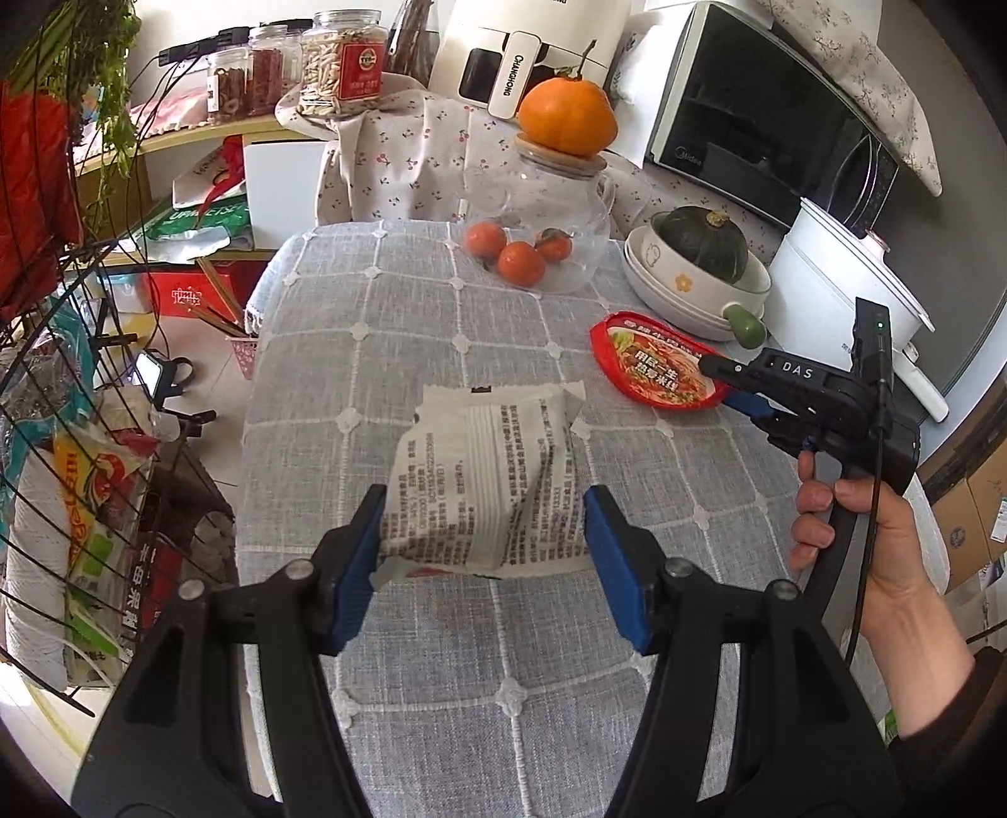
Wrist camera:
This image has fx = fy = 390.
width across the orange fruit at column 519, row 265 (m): 0.043
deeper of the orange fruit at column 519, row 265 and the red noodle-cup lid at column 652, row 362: orange fruit
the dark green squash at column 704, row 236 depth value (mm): 306
